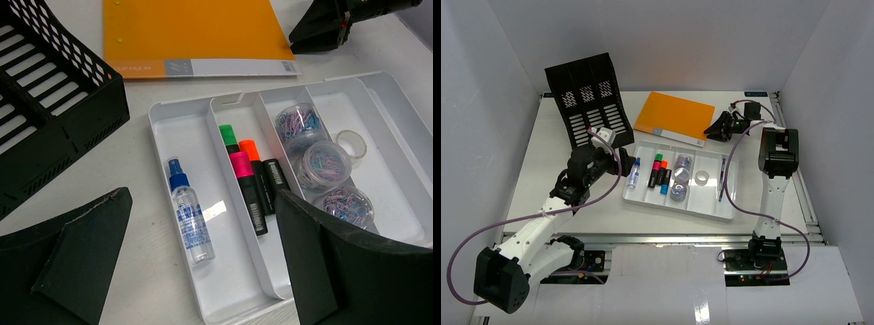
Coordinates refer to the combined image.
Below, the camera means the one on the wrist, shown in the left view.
Between pixel <322, 217> and the spray bottle seen at <190, 219>, what's the distance?
approx. 0.219 m
Straight-line distance, pixel <80, 50> to pixel <355, 302>?
approx. 0.350 m
What's the camera depth reading for the spray bottle seen at <190, 219>?
approx. 0.303 m
What's the depth to pixel <326, 105>?
approx. 0.441 m
Is it the case that pixel <355, 302> lies farther from the camera than pixel <80, 50>?
nope
between pixel <322, 217> and pixel <209, 132> which is further from camera
pixel <209, 132>
